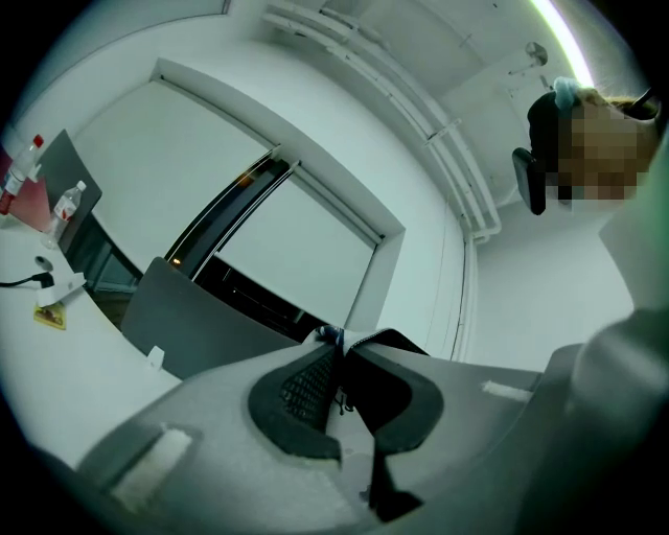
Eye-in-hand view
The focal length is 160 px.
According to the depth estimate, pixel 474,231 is 156.9 cm from the camera.
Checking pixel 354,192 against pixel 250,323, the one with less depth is pixel 250,323.
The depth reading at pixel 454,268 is 126.9 cm.
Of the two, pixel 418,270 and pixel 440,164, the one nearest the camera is pixel 418,270.
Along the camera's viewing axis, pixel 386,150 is 98.2 cm out.
